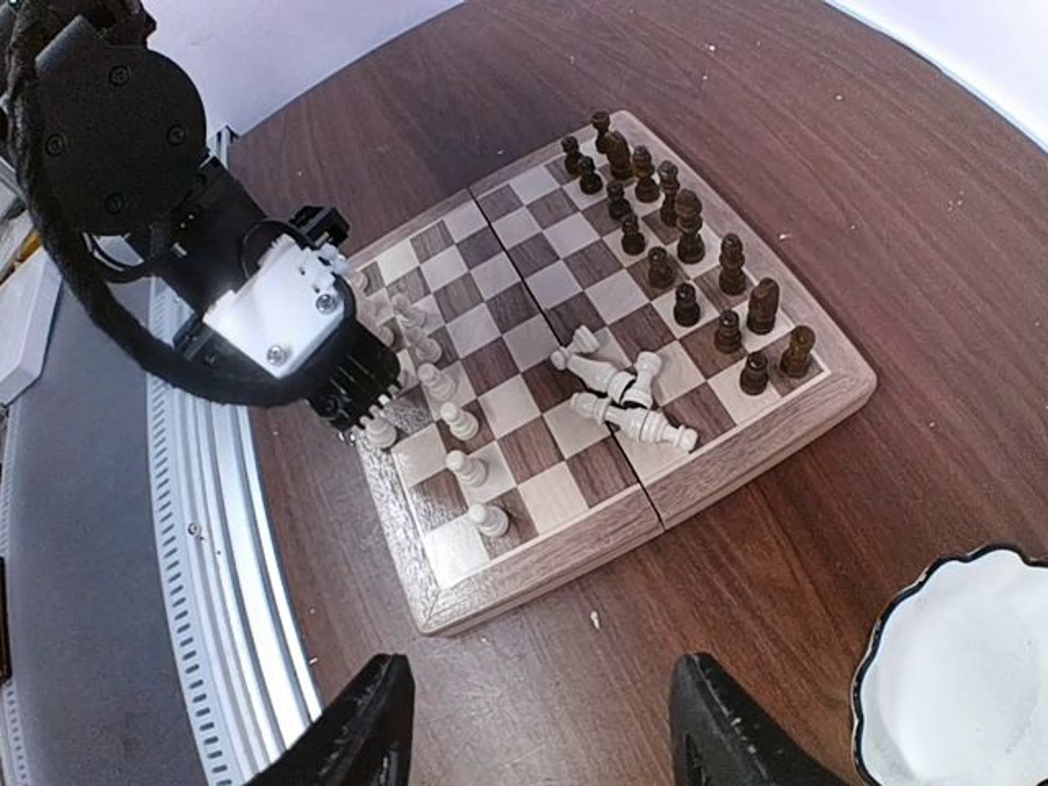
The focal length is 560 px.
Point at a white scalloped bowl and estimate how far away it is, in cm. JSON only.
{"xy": [952, 680], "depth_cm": 19.8}
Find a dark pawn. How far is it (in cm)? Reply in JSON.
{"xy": [765, 295], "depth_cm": 26.4}
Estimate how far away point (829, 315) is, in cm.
31.1
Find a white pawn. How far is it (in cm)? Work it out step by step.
Location: (470, 470)
Endpoints: (451, 452), (482, 483)
Apparent size = √((482 - 451)² + (483 - 452)²) = 44 px
Physical size ≈ 2.4 cm
Depth = focal length × physical size / apparent size = 560 × 2.4 / 44 = 30.5 cm
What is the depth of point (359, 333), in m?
0.185
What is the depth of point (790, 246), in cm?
33.9
